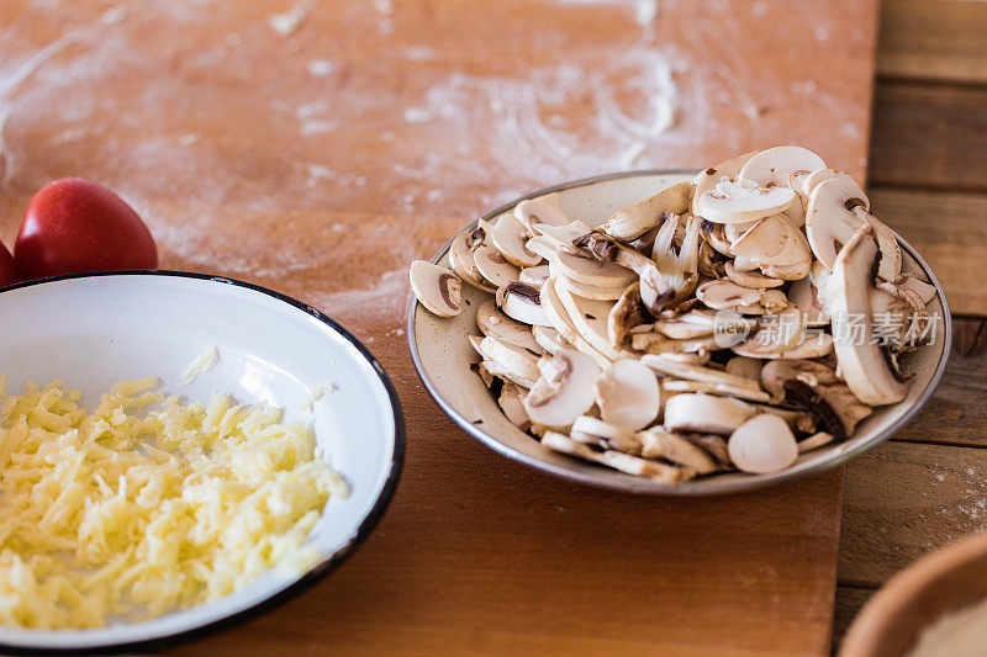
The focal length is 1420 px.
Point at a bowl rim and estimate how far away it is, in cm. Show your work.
Pixel: (647, 483)
Endpoints: (410, 346), (917, 409)
Apparent span = √((917 - 410)² + (409 - 346)²) = 511 px
Physical span ≈ 19.5 cm
Depth = focal length · physical span / apparent span = 1420 · 19.5 / 511 = 54.2 cm
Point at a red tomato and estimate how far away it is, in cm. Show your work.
Pixel: (82, 232)
Endpoints: (21, 229), (153, 238)
Apparent span = √((153 - 21)² + (238 - 229)²) = 132 px
Physical span ≈ 6.6 cm
Depth = focal length · physical span / apparent span = 1420 · 6.6 / 132 = 71.0 cm
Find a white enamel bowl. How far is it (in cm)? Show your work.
Pixel: (512, 441)
Endpoints: (408, 342), (930, 393)
Apparent span = √((930 - 408)² + (393 - 342)²) = 524 px
Physical span ≈ 22.0 cm
Depth = focal length · physical span / apparent span = 1420 · 22.0 / 524 = 59.6 cm
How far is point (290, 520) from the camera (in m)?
0.56
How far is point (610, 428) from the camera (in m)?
0.56
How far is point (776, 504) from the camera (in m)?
0.59
